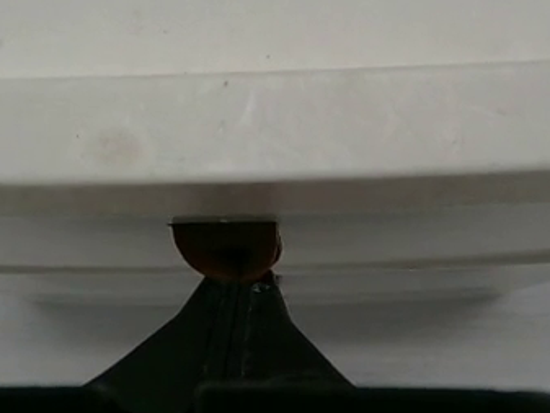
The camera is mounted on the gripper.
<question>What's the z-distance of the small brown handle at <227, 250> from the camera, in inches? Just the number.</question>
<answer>4.9</answer>
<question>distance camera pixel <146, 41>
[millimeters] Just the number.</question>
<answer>101</answer>
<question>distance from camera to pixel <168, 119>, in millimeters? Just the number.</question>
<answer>88</answer>
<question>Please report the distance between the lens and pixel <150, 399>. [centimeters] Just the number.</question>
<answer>7.4</answer>
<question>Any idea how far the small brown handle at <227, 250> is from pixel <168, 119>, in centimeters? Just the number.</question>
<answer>4.2</answer>
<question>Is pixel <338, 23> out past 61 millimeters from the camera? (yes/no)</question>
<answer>Yes.</answer>
